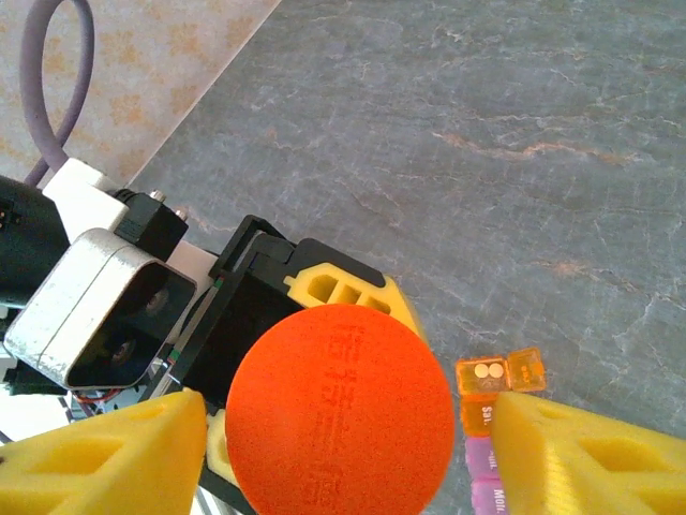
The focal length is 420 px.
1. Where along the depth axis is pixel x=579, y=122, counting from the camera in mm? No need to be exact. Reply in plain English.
Around 365 mm.
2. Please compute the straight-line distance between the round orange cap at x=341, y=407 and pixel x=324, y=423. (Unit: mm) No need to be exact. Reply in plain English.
It comes to 5 mm.
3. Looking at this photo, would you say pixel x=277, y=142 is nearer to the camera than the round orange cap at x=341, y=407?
no
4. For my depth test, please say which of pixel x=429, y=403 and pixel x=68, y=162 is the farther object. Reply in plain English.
Pixel x=68, y=162 is further.
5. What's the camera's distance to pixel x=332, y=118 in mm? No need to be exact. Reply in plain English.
Around 498 mm.
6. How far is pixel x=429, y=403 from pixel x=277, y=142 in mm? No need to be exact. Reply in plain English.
~487 mm
